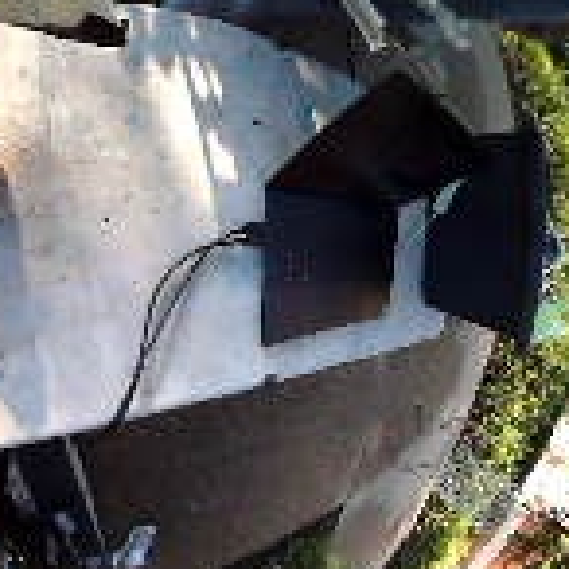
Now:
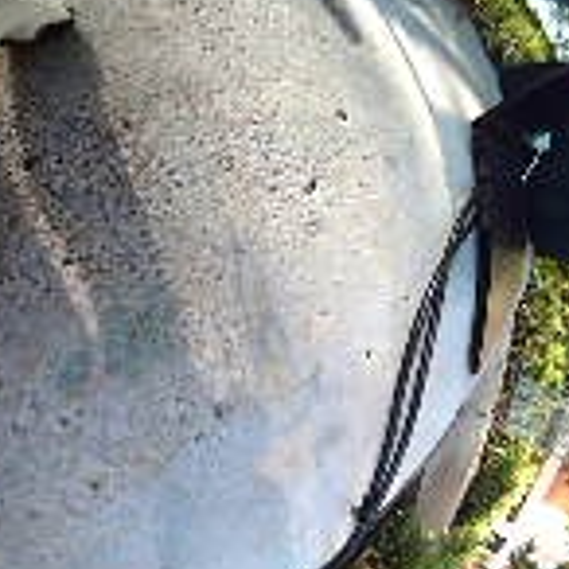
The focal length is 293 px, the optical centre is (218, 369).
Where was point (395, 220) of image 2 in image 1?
[153, 237]
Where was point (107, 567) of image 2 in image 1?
[19, 320]
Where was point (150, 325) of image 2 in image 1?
[51, 251]
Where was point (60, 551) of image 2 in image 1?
[9, 306]
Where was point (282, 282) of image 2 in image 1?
[90, 250]
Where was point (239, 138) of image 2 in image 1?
[84, 210]
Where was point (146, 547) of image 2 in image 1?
[32, 318]
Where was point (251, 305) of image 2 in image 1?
[79, 254]
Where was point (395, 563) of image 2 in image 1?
out of view
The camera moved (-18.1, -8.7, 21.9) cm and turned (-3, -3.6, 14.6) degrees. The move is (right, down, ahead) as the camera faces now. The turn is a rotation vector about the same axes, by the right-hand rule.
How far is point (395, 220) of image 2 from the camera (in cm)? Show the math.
Same point in image 1: (153, 237)
Lens distortion: too large to triangulate
Depth ≈ 11.3 cm
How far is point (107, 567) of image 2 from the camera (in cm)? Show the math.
Same point in image 1: (19, 320)
Lens distortion: too large to triangulate
Depth ≈ 9.0 cm
